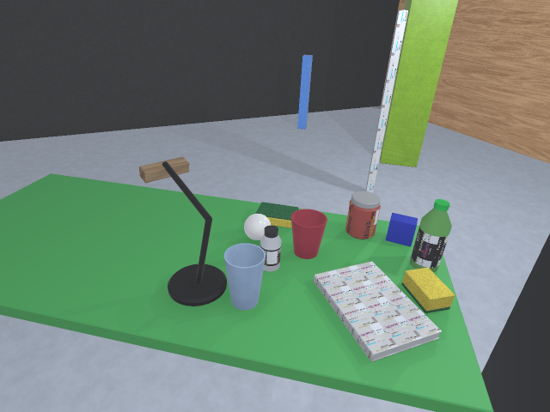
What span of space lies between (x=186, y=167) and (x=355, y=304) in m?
0.423

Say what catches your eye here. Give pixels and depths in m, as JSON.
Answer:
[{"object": "jar", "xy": [363, 215], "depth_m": 0.883}, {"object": "book", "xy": [375, 310], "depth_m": 0.680}, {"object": "cup", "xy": [308, 235], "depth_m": 0.798}]

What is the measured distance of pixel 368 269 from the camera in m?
0.788

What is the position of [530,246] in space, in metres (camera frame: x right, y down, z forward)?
(1.490, 0.238, 2.097)

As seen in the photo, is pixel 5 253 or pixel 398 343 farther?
pixel 5 253

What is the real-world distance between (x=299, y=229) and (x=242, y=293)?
206mm

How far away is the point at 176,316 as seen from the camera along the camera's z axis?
671 mm

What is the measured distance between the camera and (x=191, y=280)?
2.406 ft

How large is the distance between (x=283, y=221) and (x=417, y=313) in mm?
401

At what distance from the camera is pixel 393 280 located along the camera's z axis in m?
0.787

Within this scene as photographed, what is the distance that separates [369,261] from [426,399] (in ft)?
1.105

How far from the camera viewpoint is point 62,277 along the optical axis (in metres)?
0.751

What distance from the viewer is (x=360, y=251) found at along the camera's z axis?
2.880 ft

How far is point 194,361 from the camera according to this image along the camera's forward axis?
1.331 metres

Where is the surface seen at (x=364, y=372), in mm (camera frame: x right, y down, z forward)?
(145, 270, 582)

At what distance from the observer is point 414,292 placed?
2.397ft

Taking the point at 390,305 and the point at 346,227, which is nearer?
the point at 390,305

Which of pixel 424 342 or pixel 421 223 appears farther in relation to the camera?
pixel 421 223
